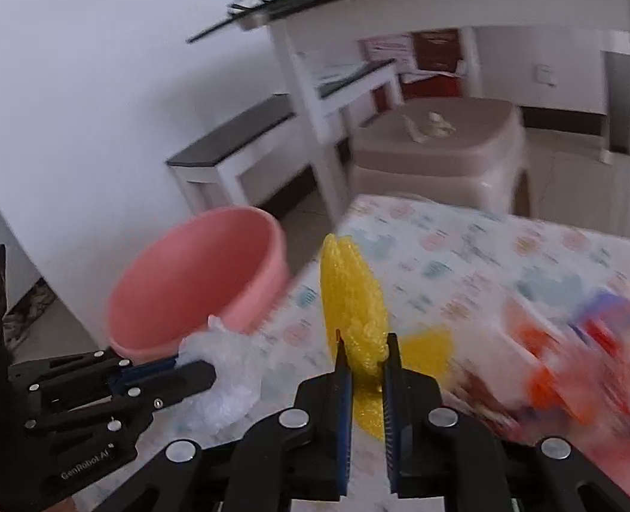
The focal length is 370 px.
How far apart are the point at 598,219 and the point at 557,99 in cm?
71.6

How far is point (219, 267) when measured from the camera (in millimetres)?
474

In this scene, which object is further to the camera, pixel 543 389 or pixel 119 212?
pixel 119 212

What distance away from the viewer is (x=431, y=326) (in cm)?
26.4

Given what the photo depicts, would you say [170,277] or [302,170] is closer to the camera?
[170,277]

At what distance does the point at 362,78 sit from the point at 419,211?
987mm

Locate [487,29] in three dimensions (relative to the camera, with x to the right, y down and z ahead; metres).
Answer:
(0.728, -1.010, 1.272)

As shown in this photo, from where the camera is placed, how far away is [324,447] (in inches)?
2.94

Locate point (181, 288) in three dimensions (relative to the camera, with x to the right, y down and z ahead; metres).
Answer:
(-0.178, 0.043, 0.466)

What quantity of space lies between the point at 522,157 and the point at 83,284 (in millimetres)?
1155

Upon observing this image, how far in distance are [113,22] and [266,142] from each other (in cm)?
62.4

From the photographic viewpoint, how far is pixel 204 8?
100.1 cm

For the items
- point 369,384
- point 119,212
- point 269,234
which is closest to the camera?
point 369,384

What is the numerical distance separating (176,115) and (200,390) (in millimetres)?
1074

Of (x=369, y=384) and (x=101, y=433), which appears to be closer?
(x=369, y=384)

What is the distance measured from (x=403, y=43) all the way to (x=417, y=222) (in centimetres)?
144.9

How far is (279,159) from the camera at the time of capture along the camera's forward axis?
144.2cm

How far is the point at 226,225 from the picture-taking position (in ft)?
1.467

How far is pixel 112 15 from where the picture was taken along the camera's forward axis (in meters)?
0.785

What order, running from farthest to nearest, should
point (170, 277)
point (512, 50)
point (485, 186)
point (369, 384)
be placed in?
point (512, 50) > point (485, 186) > point (170, 277) > point (369, 384)

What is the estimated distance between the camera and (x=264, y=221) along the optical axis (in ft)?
1.289

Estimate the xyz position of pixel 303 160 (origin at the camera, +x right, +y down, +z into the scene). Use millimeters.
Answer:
(-55, -407, 1537)

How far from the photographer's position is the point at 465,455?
0.063 meters
